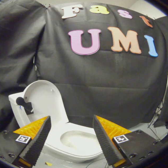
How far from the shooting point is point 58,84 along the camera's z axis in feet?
2.64

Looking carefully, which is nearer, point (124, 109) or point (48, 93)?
point (48, 93)

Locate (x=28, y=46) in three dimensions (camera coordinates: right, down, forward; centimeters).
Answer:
(-51.4, -41.3, 60.7)

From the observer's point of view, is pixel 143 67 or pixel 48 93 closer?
pixel 48 93

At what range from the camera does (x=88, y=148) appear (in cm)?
40.5

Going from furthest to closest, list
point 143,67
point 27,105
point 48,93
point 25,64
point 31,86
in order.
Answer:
point 143,67
point 25,64
point 48,93
point 31,86
point 27,105

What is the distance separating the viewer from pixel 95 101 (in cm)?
78.5

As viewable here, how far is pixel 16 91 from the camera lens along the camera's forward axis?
533 mm

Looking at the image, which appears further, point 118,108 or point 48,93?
point 118,108

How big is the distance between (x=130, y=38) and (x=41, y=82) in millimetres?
898

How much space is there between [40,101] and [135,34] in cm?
109.5

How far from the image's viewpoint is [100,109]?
0.79 m

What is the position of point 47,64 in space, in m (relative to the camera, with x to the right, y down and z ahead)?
(-0.356, -0.229, 0.784)

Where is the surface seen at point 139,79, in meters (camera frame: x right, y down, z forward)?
(0.542, -0.045, 0.711)

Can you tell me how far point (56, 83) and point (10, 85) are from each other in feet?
1.42

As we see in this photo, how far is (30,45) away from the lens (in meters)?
0.63

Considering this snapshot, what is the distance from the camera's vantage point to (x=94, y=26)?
0.66 metres

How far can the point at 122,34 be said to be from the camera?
2.087 feet

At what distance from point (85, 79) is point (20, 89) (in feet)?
1.91

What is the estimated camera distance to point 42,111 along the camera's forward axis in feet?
1.60

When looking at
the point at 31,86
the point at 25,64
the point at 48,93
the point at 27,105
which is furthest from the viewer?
the point at 25,64

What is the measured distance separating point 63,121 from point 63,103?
0.787 feet

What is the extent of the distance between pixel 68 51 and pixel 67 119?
2.294ft
